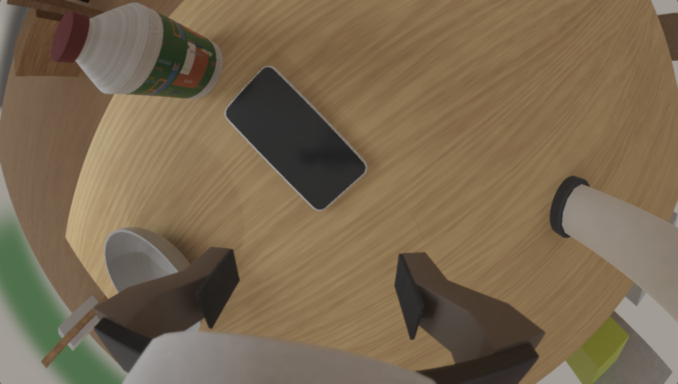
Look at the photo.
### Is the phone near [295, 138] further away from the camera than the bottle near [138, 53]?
Yes

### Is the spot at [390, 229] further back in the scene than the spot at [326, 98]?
Yes

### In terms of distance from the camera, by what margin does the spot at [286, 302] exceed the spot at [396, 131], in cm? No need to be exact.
6 centimetres.

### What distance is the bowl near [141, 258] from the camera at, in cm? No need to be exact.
Approximately 26 centimetres.

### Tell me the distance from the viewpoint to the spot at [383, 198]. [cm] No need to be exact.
Approximately 24 centimetres.

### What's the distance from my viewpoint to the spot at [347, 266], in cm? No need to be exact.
The camera is 26 centimetres from the spot at [347, 266].

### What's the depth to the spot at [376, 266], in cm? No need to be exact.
26 centimetres or so.

